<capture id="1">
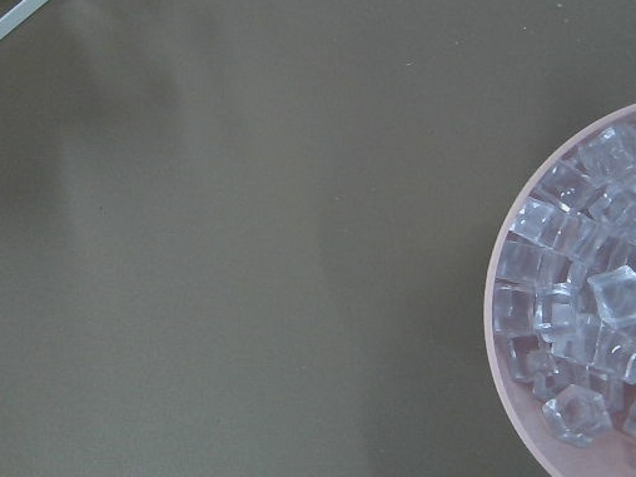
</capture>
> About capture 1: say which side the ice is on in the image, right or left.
right
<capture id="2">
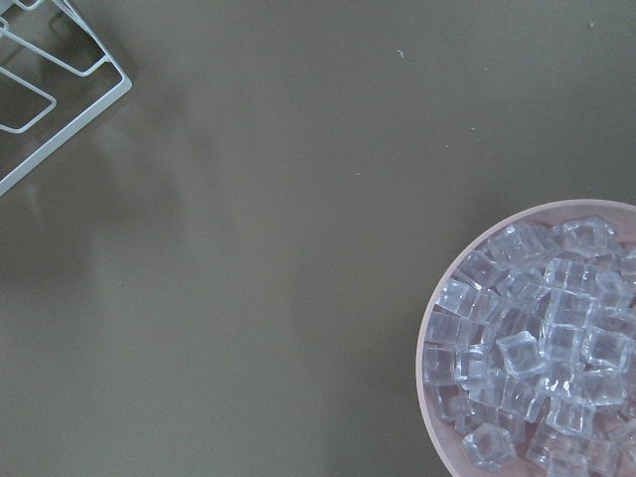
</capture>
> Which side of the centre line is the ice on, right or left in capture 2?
right
